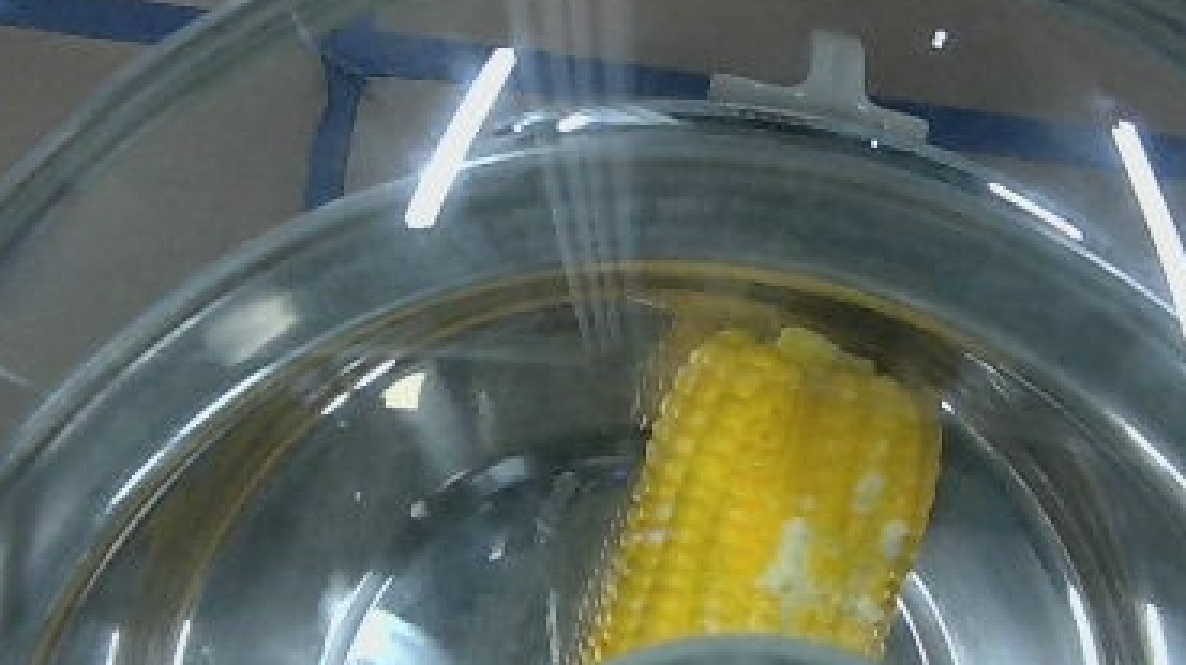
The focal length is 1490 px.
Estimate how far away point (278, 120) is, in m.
0.339
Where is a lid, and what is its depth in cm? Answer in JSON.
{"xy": [78, 480], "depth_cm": 20.6}
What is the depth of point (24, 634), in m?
0.205
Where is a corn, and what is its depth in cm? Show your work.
Position in the image: (772, 499)
Edge pixels: (637, 478), (912, 567)
Apparent size = sqrt((912 - 637)^2 + (567 - 478)^2) = 289 px
Real size ≈ 5.1 cm
Depth = focal length * real size / apparent size = 1490 * 5.1 / 289 = 26.3 cm
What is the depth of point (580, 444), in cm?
28.8
